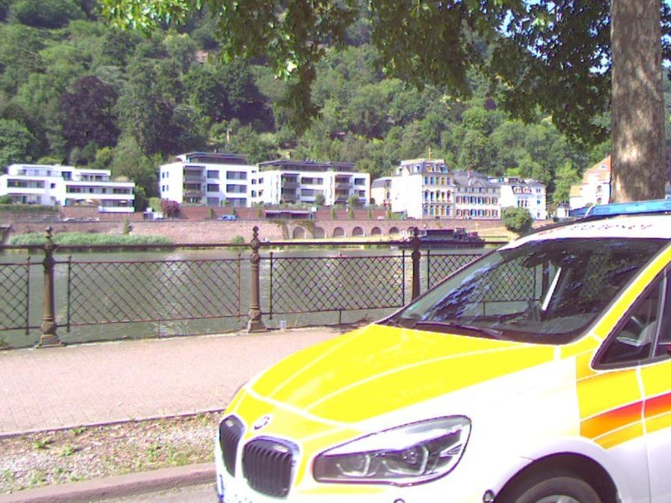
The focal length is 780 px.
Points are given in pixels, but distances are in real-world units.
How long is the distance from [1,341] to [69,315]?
0.76 m

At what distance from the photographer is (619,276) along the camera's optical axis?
17.2 ft

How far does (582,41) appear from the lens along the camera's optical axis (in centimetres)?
1730

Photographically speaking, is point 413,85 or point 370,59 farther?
point 413,85

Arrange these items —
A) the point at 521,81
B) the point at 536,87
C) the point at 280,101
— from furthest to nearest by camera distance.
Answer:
the point at 536,87 → the point at 521,81 → the point at 280,101

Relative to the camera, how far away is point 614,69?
8.76m

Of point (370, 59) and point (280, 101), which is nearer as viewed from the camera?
point (370, 59)

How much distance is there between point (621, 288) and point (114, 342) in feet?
19.1

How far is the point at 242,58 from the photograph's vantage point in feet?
33.7

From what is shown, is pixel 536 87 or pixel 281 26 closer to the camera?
pixel 281 26

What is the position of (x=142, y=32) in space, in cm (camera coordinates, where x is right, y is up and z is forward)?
(-198, 218, 806)

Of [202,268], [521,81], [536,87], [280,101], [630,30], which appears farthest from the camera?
[536,87]

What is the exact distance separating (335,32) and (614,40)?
5109 millimetres

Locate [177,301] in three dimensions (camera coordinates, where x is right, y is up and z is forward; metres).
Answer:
(-1.91, -0.58, 9.64)

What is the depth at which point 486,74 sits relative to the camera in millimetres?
17574

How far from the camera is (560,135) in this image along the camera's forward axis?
54.7 feet

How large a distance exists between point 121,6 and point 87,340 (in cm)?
355

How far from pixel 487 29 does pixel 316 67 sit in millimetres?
2782

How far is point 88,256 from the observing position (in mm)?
9165

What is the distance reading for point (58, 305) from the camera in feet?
30.6

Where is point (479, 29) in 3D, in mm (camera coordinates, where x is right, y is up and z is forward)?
(1483, 2214, 7938)

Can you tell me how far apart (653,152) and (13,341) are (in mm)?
7506

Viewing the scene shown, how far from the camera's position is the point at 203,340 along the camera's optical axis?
9077mm
